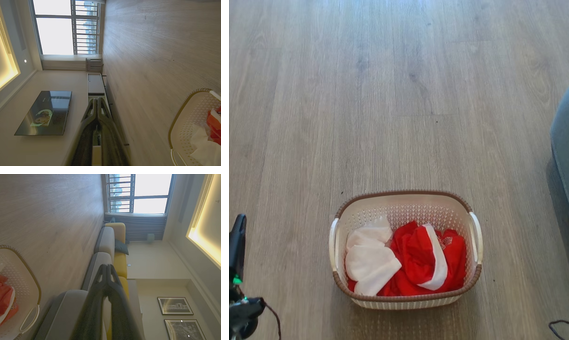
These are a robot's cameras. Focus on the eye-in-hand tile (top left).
[request] depth of the television at (46,113) relative to the basket at (182,115), how much more
(Unit: meters)
[reply] Around 1.53 meters
[request] In this picture, how far from the camera is pixel (139,47) in meters?
[reply] Around 1.13 meters
[request] Give me the direct distance from the television at (46,113) to the basket at (182,115). (Unit: meters)
[reply] Around 2.16 meters
